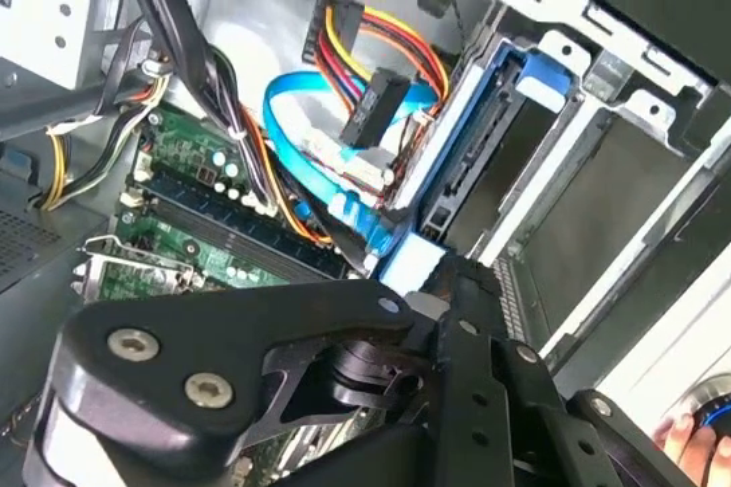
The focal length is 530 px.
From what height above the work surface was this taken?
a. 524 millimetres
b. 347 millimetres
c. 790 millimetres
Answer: b
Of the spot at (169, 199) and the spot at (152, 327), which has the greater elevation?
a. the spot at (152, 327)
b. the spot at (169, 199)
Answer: a
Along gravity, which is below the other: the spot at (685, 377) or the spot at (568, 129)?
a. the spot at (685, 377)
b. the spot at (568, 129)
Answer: a
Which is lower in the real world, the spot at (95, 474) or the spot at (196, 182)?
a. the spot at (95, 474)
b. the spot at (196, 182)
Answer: b
